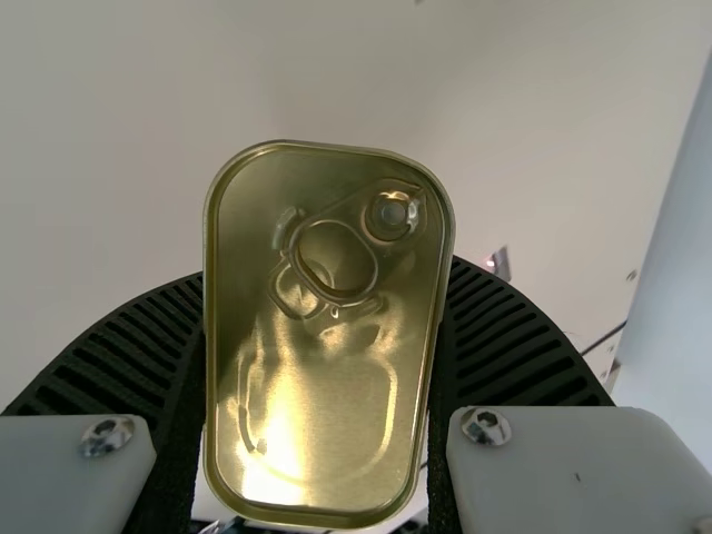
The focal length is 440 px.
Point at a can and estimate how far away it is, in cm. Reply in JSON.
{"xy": [329, 238], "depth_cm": 9.7}
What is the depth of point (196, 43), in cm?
17.1
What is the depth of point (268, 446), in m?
0.106
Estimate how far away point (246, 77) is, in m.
0.188
